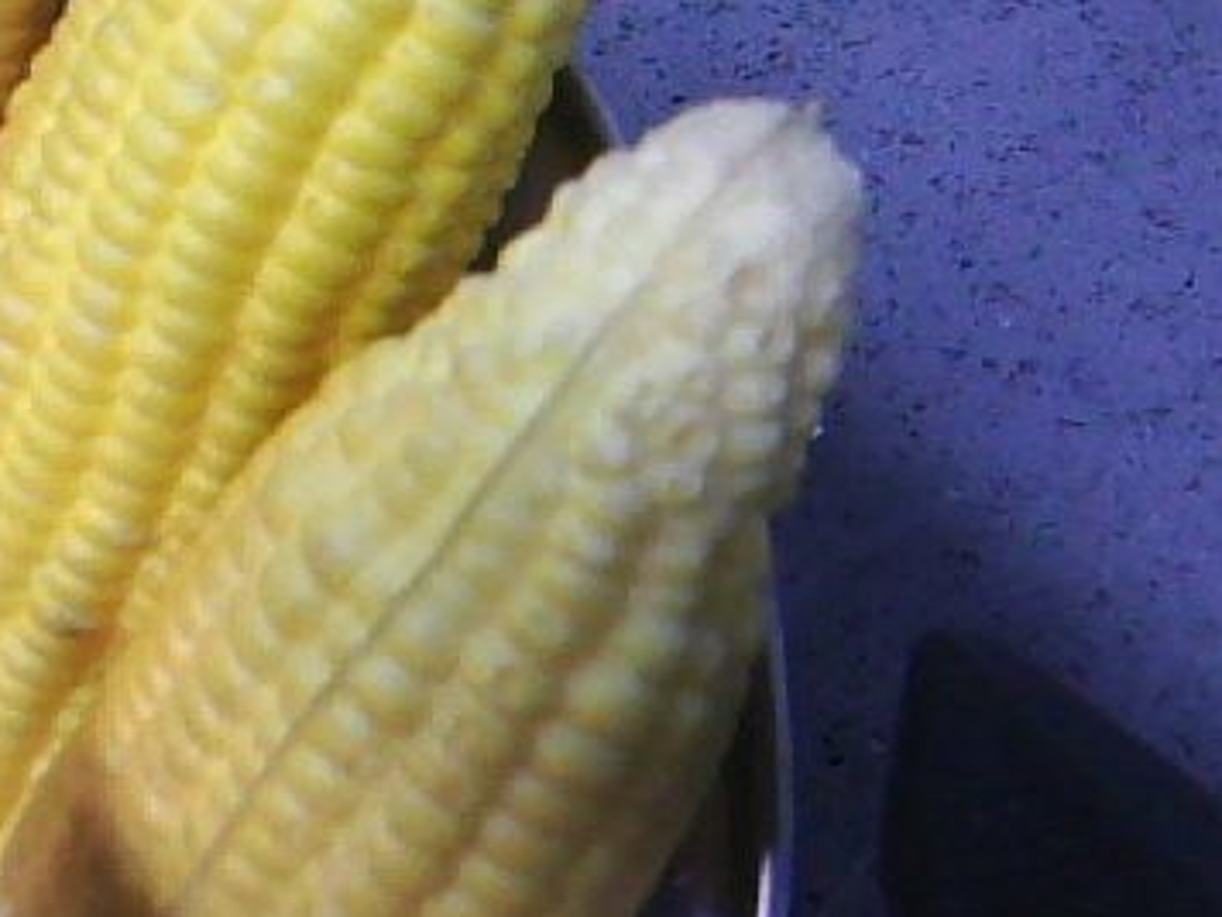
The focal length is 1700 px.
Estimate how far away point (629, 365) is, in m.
0.103
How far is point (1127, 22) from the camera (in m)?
0.317
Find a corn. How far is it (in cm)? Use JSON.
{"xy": [441, 692], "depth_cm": 11.3}
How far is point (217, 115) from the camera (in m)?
0.134
